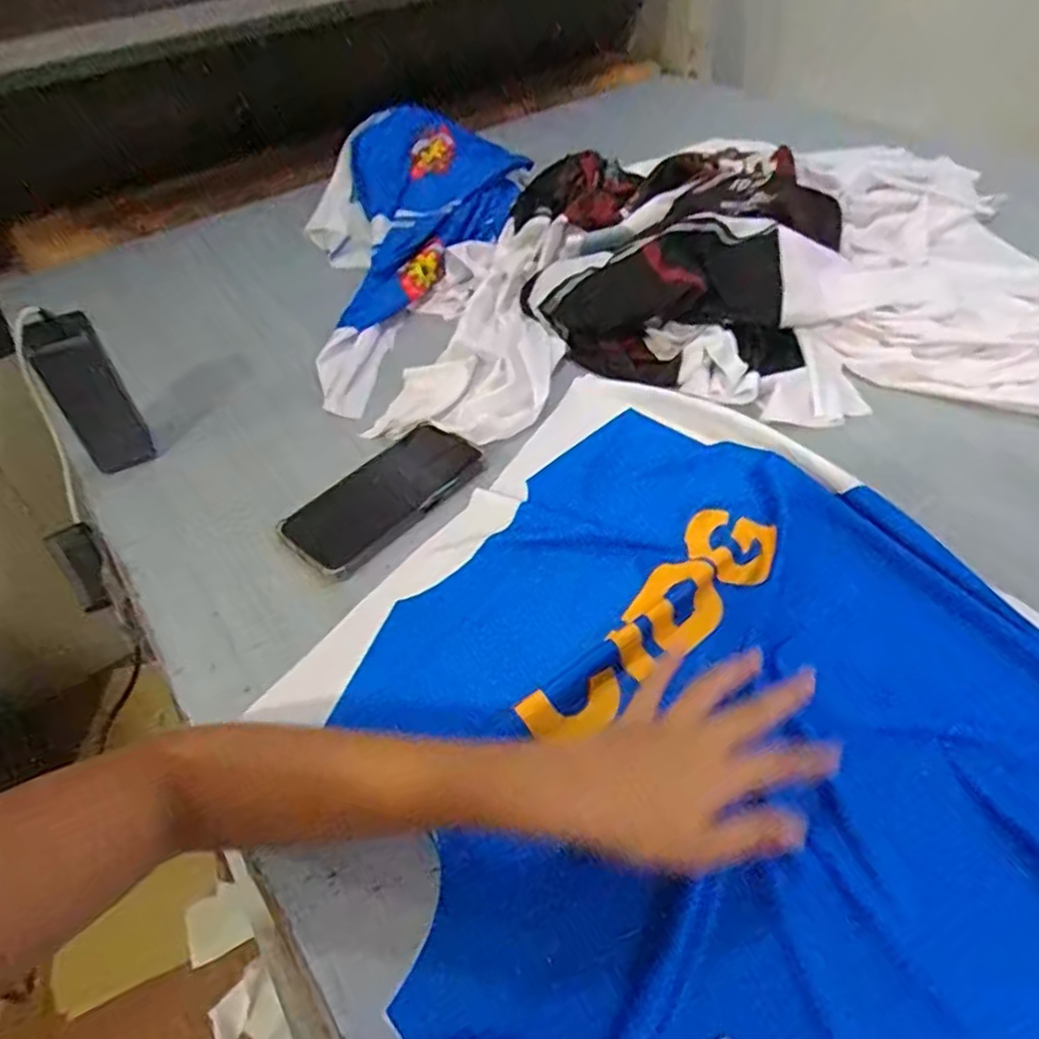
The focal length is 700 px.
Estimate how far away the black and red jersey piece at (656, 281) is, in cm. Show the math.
Opposite edges: (512, 233), (841, 233)
True size across the line of sight ~ 35.0 cm
Apparent size = 841 - 512 = 329 px
Depth = focal length * true size / apparent size = 700 * 35.0 / 329 = 74.5 cm
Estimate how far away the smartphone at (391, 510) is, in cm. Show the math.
Opposite edges: (302, 558), (467, 441)
True size across the line of sight ~ 16.9 cm
Apparent size = sqrt((467 - 302)**2 + (558 - 441)**2) = 202 px
Depth = focal length * true size / apparent size = 700 * 16.9 / 202 = 58.6 cm
